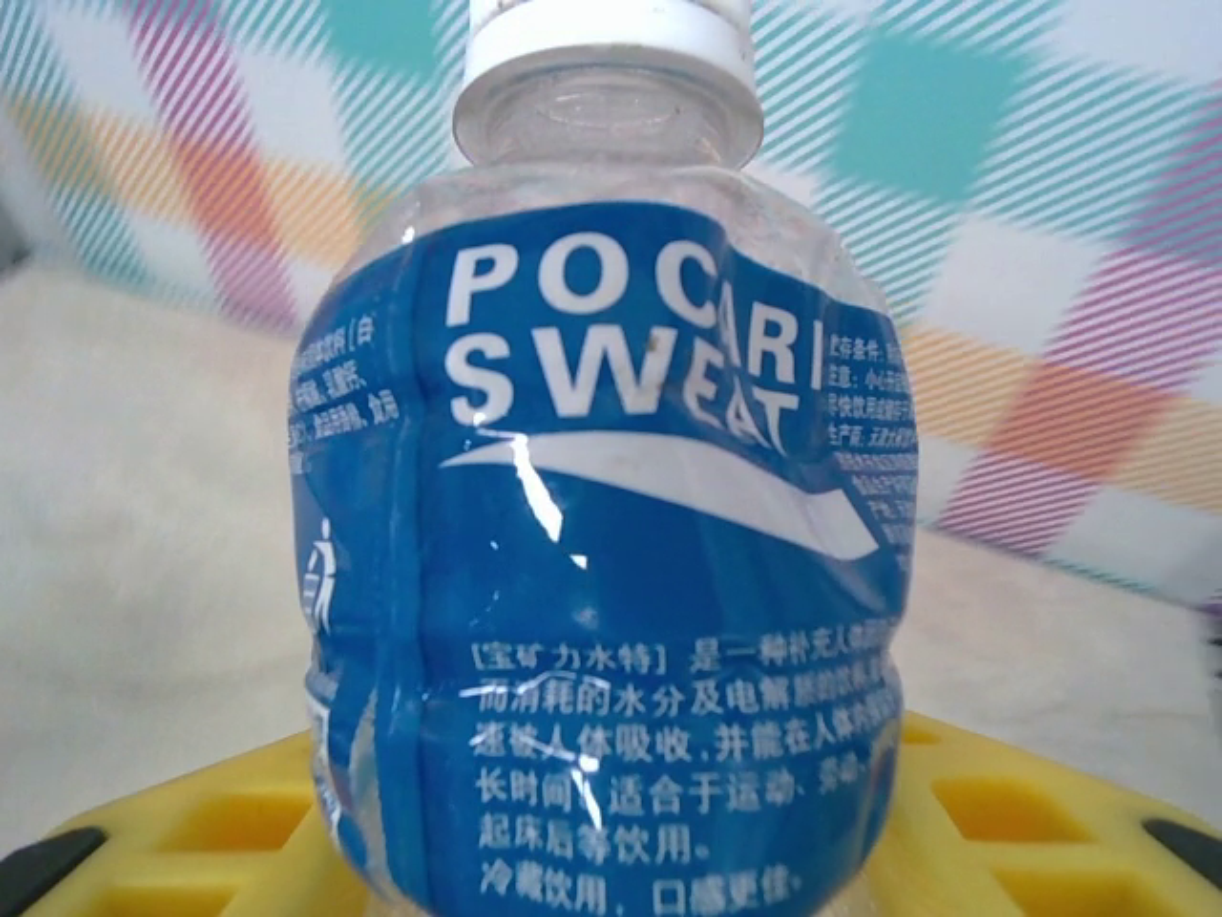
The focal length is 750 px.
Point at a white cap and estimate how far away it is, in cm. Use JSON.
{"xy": [707, 33], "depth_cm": 8.0}
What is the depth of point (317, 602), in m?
0.067
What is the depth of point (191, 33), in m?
0.547
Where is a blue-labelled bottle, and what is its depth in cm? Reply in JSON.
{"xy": [604, 438], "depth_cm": 5.7}
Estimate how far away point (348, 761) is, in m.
0.061
